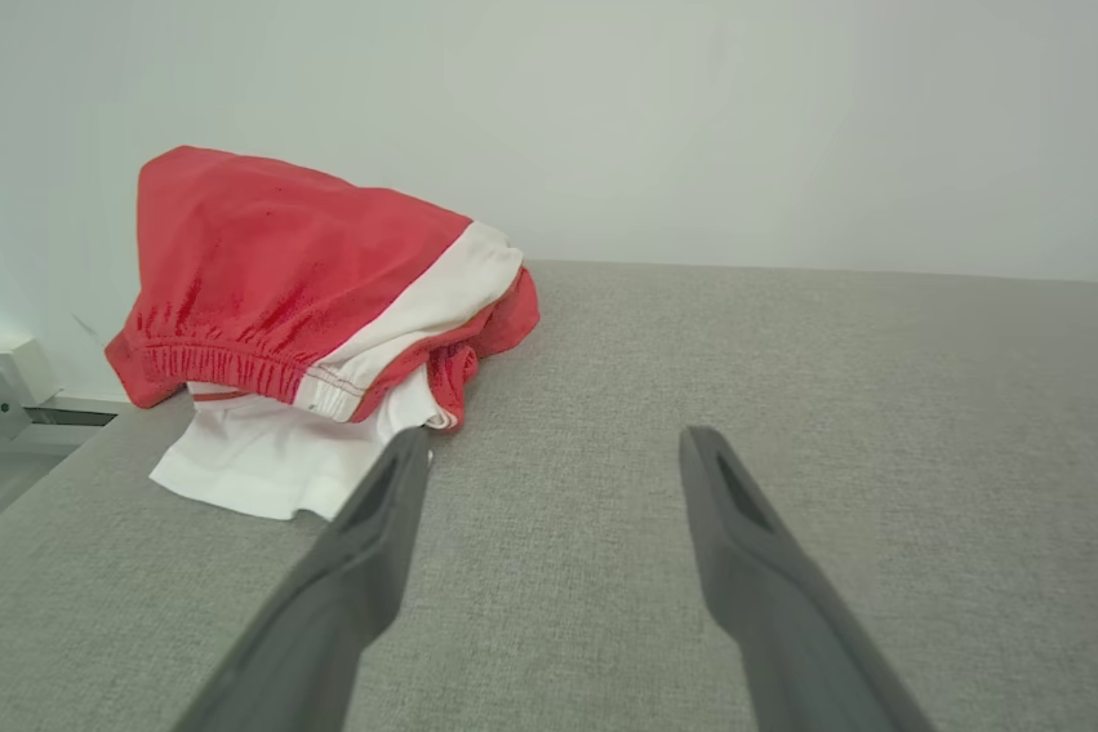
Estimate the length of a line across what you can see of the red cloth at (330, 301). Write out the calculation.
True size ≈ 19.5 cm
Opposite edges: (141, 273), (528, 332)
Apparent size = √((528 - 141)² + (332 - 273)²) = 391 px
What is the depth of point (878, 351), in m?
0.337
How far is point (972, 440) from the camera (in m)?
0.270
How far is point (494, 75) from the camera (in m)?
0.586
